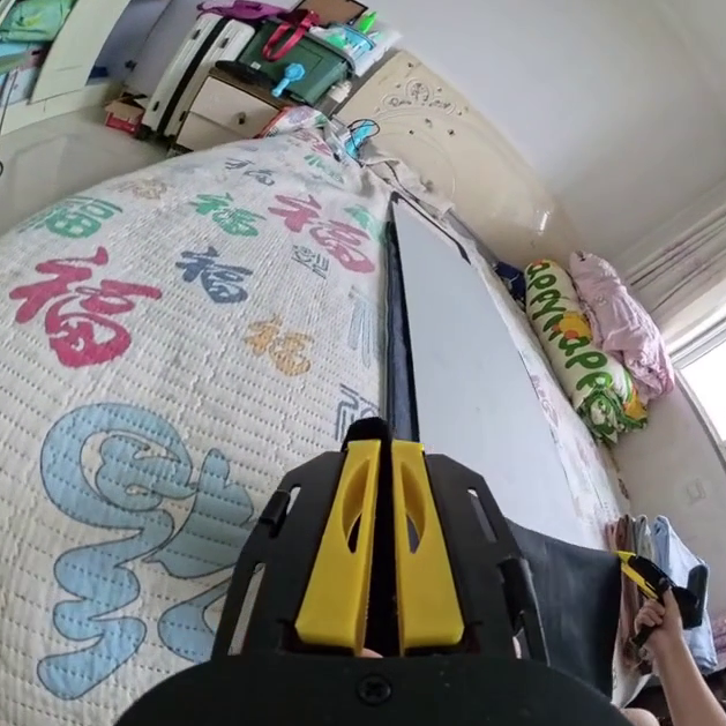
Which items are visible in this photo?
The photo shows a bed with a patterned cover, a flat grey panel, a drawer unit, a white suitcase, a dark green container, rolled bedding, folded clothes, a hand, and two black and yellow grippers.
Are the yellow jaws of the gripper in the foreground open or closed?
The jaws are closed or very nearly closed, with only a narrow gap between them.
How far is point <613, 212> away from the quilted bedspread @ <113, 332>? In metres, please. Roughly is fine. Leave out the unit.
3.2
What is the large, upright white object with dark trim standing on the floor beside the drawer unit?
It appears to be a suitcase.
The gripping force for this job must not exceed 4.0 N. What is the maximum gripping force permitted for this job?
The maximum permitted gripping force is 4.0 N.
